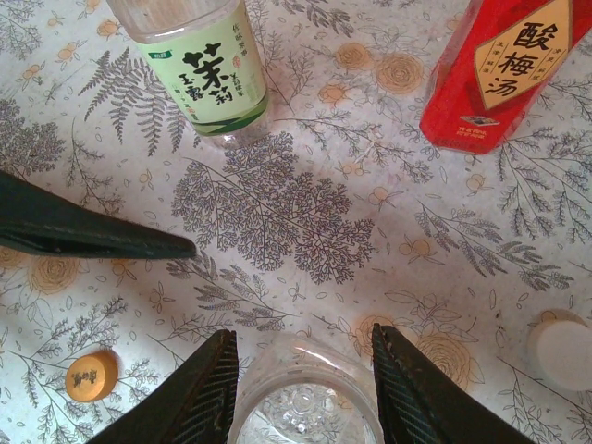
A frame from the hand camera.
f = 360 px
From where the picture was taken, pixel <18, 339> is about 0.255 m away.
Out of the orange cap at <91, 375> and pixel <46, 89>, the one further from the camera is pixel <46, 89>.
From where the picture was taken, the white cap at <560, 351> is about 0.211 m away.
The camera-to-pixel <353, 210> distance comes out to 0.258 m.
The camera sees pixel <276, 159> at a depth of 0.276 m.
